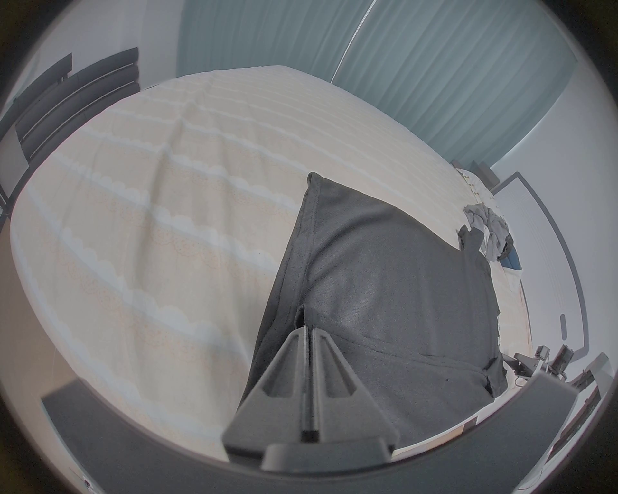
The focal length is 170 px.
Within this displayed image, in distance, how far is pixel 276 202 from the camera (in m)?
0.182

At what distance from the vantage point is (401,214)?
25.5 cm

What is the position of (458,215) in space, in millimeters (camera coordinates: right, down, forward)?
(493, -104, 425)

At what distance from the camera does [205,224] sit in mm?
140

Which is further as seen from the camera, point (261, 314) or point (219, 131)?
point (219, 131)

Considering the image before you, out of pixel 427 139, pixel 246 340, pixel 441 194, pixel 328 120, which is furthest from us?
pixel 427 139

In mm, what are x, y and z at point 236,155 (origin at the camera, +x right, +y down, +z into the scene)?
(-94, -122, 194)

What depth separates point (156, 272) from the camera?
0.107m

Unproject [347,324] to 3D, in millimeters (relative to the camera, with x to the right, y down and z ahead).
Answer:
(37, 71, 142)

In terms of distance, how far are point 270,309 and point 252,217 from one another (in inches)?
3.61

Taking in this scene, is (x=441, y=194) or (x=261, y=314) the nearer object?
(x=261, y=314)

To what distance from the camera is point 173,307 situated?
10.2 centimetres

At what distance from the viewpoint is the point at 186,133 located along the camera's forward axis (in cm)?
18.1

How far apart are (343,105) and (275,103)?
35.0 cm

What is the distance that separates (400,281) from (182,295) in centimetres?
23.1

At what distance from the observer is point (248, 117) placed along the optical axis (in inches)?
9.73

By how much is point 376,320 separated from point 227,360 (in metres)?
0.141

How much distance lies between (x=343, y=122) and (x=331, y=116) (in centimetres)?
3.8

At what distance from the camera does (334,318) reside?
0.142 meters

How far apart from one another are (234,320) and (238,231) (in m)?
0.081

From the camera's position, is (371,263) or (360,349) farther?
(371,263)

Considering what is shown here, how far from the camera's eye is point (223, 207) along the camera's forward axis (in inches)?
6.10

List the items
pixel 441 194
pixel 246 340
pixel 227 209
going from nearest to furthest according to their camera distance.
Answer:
1. pixel 246 340
2. pixel 227 209
3. pixel 441 194
